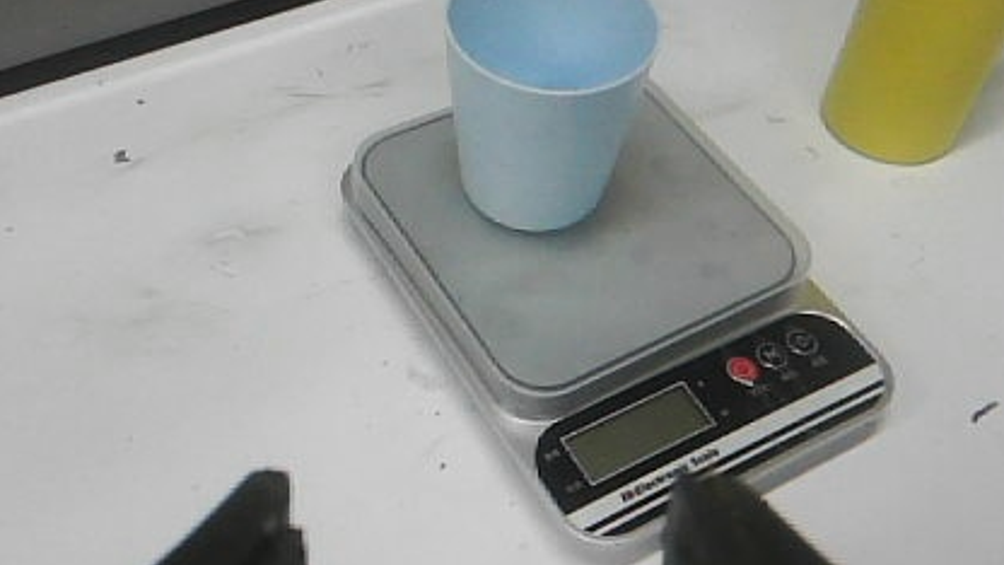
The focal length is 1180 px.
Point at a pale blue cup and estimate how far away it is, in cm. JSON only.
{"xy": [551, 35], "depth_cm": 44.1}
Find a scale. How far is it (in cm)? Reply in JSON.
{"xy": [648, 344], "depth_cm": 42.8}
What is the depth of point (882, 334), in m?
0.483
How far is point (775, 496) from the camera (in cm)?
43.2
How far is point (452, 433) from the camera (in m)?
0.439
